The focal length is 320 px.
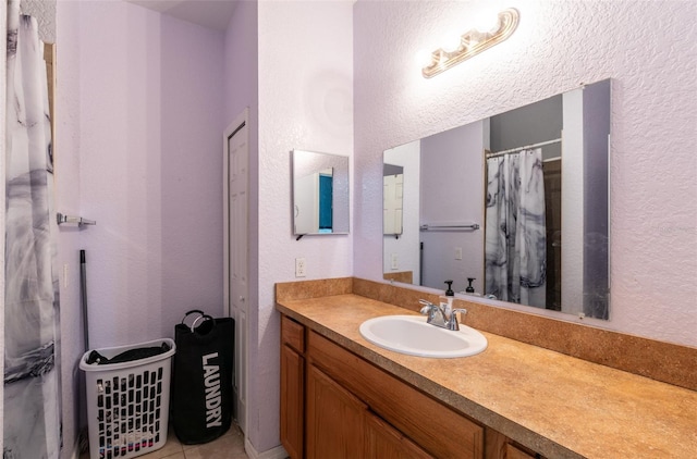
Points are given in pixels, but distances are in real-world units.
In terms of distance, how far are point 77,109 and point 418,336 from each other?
239 cm

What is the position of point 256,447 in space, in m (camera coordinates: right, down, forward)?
(-0.51, 1.21, 1.79)

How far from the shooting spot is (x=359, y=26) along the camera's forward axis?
2053 millimetres

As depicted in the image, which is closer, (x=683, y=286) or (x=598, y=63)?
(x=683, y=286)

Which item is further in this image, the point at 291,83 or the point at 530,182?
the point at 291,83

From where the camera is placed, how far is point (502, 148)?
1.31 m

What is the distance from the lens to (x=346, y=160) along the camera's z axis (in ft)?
6.77

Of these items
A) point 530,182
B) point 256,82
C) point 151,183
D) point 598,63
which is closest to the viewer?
point 598,63

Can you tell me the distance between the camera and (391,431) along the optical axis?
40.6 inches

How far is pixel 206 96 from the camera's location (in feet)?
8.07

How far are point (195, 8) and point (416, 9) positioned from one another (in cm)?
155

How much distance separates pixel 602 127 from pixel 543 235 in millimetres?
387

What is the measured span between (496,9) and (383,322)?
4.56ft

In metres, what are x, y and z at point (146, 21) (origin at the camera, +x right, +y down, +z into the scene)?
(-1.41, -1.45, 2.25)

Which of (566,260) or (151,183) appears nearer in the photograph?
(566,260)

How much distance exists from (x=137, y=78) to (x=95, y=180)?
0.75 meters

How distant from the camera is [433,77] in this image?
62.4 inches

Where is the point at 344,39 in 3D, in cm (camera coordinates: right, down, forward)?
(-2, -122, 208)

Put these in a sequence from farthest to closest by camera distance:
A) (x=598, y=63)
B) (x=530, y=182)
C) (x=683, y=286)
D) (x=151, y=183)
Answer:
(x=151, y=183)
(x=530, y=182)
(x=598, y=63)
(x=683, y=286)

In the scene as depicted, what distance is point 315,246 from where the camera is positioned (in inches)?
76.6

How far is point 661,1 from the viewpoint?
91 centimetres

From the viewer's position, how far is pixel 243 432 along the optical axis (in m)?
2.06

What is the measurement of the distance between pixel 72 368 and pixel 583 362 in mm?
2434
